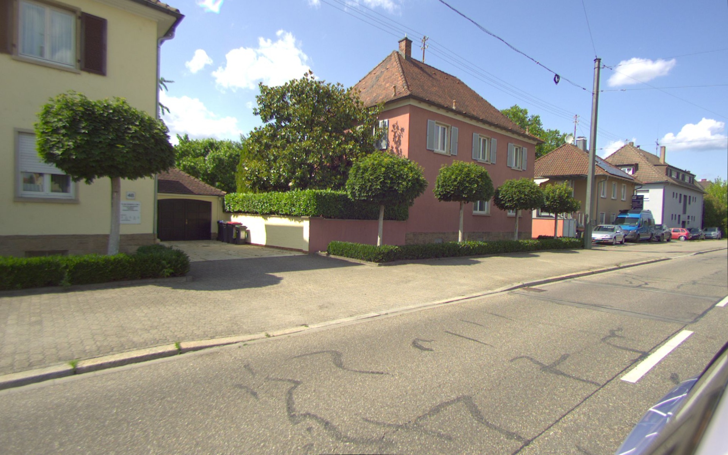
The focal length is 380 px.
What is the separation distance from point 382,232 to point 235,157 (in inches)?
705

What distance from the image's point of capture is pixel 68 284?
6.61 m

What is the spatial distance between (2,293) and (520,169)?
2427cm

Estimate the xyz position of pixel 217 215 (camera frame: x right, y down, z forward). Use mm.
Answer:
(-7739, -411, 20577)

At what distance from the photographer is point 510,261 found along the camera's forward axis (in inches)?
538

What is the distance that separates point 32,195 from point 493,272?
39.4 ft

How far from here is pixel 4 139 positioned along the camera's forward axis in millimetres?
8539

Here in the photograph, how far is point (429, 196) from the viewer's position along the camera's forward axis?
1833 centimetres

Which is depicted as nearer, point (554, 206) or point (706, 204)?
point (554, 206)

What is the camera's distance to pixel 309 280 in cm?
880

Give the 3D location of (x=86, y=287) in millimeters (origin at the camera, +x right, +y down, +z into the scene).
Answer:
(-4931, 1111, 6805)

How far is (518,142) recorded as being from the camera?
23693 millimetres

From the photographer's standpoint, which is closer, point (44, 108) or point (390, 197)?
point (44, 108)

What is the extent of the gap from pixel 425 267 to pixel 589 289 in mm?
4244

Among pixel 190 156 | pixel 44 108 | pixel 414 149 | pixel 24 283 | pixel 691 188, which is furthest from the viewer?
pixel 691 188

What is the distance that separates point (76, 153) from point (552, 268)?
12657mm

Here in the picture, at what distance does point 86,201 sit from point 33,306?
16.0ft

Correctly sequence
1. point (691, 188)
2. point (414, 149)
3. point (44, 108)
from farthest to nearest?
point (691, 188) → point (414, 149) → point (44, 108)

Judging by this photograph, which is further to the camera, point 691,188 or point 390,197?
point 691,188

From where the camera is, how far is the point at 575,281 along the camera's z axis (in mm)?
10367

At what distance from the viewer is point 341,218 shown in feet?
50.1

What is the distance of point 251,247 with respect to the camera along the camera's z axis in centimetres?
1706

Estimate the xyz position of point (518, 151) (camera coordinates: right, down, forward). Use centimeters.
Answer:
(1029, -443, 2427)
